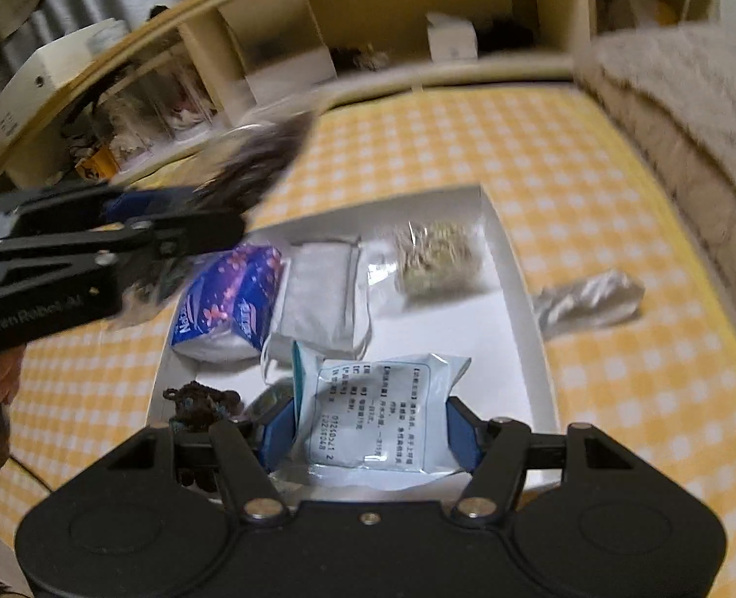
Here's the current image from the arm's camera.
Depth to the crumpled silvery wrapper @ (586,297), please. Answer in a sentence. It's about 27.1 cm away.
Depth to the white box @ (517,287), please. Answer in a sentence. It's about 26.5 cm away.
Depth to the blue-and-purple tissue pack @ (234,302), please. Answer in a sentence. It's about 33.4 cm away.
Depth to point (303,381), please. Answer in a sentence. It's about 13.9 cm away.
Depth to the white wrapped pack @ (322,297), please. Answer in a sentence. It's about 32.5 cm away.
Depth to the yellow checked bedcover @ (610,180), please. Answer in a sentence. It's about 35.5 cm away.
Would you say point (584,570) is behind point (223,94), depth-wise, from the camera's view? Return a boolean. False
